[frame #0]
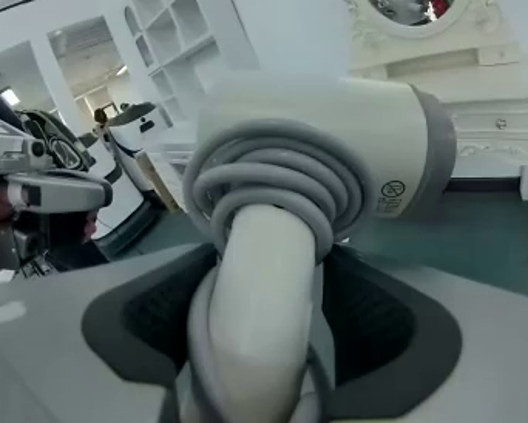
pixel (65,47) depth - 2.27 meters
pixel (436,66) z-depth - 0.70 meters
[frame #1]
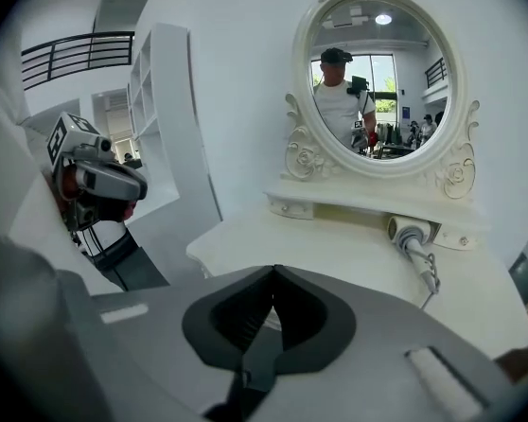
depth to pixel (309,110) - 0.39 meters
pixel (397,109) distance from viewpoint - 0.27 meters
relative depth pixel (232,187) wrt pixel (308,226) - 0.47 meters
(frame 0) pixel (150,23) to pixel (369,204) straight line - 1.96 meters
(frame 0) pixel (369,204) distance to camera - 0.09 meters
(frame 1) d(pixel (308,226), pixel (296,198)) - 0.10 meters
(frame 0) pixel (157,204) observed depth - 2.40 meters
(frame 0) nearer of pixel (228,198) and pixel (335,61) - pixel (228,198)
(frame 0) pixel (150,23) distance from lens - 1.24 meters
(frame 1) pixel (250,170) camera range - 0.75 meters
